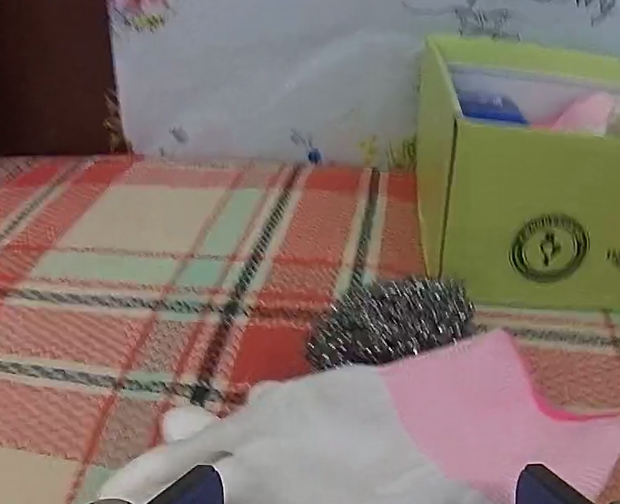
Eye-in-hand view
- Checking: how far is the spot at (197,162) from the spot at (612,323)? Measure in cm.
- ~28.1 cm.
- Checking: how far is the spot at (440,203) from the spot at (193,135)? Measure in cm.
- ~22.3 cm.
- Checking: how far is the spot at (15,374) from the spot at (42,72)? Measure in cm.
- ~27.2 cm.
